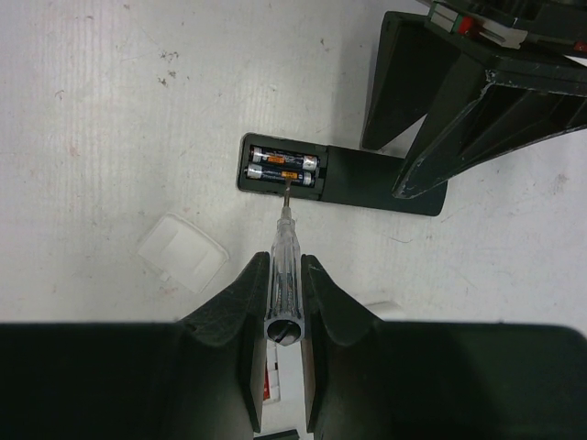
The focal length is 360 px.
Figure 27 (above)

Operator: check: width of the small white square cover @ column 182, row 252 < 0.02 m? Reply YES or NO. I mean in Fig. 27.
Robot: NO.
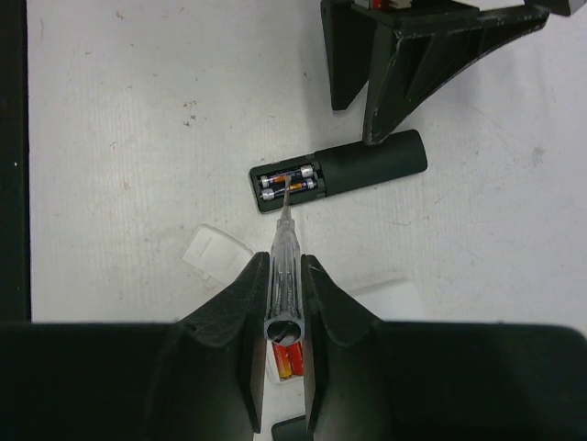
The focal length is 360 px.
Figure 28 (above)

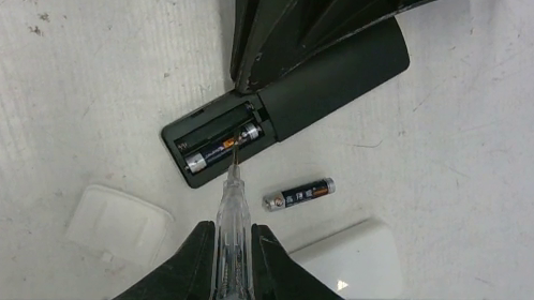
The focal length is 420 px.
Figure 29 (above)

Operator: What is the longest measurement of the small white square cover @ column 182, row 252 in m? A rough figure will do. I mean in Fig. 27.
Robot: Estimated 0.05 m.
